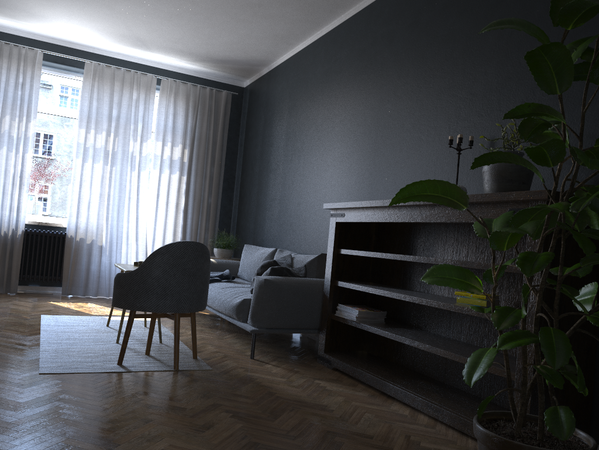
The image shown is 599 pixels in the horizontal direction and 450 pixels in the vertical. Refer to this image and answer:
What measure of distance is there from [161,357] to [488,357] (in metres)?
2.44

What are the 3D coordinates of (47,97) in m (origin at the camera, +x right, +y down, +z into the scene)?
(-3.07, -1.65, 6.31)

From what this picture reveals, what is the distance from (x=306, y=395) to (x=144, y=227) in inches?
162

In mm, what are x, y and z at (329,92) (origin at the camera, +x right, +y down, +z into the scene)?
(287, -1340, 4938)

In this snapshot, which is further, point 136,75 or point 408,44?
point 136,75

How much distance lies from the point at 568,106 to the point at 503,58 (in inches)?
23.0

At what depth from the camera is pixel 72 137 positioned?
645cm

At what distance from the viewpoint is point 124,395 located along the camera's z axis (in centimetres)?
265

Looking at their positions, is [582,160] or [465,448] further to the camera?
[465,448]

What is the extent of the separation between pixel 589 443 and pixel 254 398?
164cm

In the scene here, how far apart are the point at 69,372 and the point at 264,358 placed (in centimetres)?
135

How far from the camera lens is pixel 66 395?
2.58 meters

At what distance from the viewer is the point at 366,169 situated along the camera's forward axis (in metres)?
4.24

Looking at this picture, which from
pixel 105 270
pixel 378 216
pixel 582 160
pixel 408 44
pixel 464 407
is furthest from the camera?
pixel 105 270

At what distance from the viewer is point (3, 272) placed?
228 inches

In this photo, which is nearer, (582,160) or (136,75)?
(582,160)

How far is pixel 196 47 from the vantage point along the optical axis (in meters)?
5.99

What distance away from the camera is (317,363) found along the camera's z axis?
3777 millimetres

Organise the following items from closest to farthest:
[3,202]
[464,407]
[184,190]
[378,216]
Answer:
[464,407] < [378,216] < [3,202] < [184,190]

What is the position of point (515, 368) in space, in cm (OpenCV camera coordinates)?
(101, 63, 241)

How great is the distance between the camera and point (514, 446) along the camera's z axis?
1591 mm

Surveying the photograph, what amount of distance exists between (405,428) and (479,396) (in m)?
0.61

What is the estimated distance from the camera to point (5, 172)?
5771 millimetres
